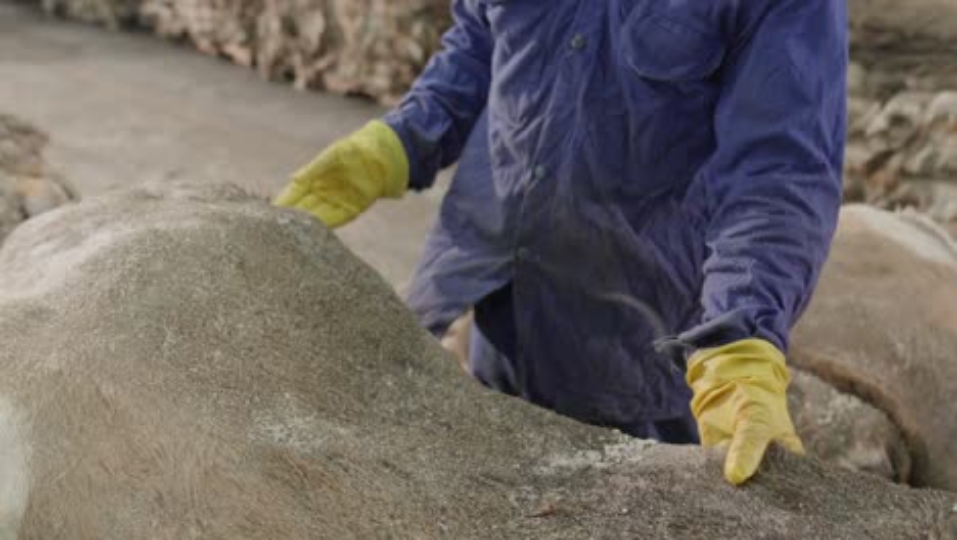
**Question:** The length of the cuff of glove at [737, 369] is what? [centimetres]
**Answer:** 12

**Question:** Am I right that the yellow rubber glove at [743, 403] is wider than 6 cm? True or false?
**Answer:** True

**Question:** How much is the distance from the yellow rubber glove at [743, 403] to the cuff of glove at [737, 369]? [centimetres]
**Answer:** 7

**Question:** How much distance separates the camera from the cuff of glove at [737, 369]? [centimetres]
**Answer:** 208

